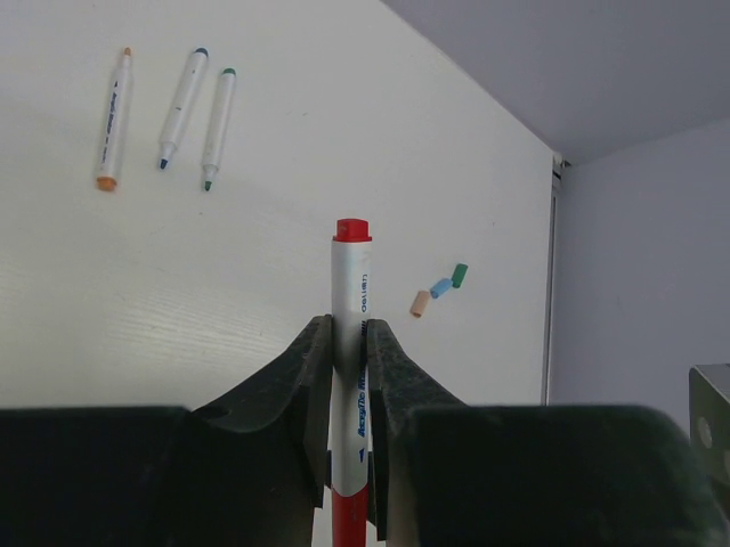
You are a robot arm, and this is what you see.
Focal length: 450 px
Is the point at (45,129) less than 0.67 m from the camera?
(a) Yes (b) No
(a)

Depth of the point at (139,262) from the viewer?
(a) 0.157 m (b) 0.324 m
(b)

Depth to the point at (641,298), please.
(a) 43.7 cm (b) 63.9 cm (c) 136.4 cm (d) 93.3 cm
(b)

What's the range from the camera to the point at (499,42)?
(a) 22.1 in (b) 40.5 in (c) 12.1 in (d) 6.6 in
(a)

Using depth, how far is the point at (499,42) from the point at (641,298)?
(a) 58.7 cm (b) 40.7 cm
(b)

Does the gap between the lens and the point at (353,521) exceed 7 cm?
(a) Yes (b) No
(a)

